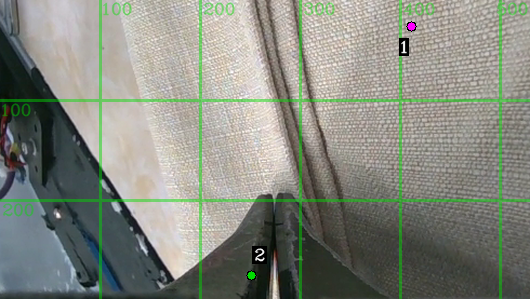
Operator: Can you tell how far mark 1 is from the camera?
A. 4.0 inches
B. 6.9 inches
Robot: A
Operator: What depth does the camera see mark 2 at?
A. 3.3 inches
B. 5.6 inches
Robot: A
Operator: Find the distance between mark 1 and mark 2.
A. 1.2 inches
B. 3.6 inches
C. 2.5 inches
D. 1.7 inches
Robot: C
